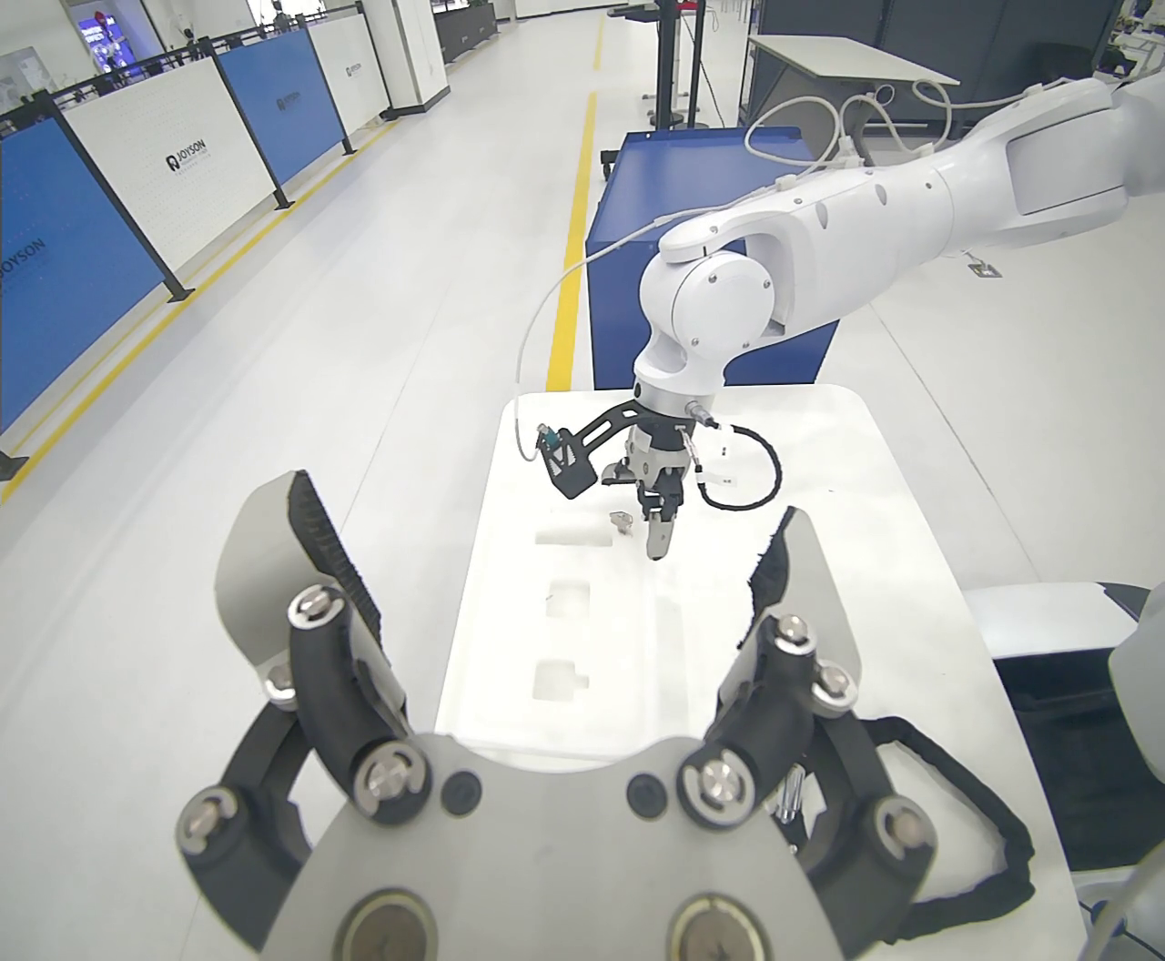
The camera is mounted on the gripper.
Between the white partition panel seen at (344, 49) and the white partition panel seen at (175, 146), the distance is 278.6cm.
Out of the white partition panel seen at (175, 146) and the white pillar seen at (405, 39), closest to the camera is the white partition panel.
